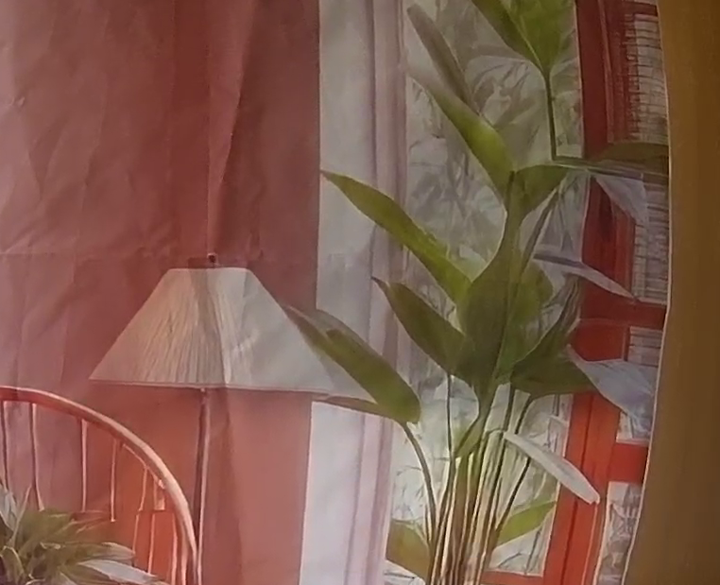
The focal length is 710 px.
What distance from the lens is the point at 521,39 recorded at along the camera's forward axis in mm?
670

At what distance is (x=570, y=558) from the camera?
717 millimetres

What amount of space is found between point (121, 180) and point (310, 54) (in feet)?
0.711

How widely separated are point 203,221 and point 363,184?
15.3 centimetres

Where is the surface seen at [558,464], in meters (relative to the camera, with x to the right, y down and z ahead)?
(0.213, 0.168, 0.708)

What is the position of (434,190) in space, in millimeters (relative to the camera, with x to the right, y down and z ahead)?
(73, -98, 674)

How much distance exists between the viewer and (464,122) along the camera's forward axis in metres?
0.671

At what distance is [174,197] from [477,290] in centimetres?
30.0

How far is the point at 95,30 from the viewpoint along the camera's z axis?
62.3 cm

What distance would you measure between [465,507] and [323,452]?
0.161 metres

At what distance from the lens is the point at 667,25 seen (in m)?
0.684

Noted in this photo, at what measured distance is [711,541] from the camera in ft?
2.418

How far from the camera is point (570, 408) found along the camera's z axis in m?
0.703

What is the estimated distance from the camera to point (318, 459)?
0.686m

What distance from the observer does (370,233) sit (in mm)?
671

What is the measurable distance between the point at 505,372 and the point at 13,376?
1.614 ft

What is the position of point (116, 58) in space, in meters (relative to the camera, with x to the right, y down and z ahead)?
(-0.218, -0.233, 0.628)

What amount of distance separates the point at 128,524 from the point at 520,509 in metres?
0.413
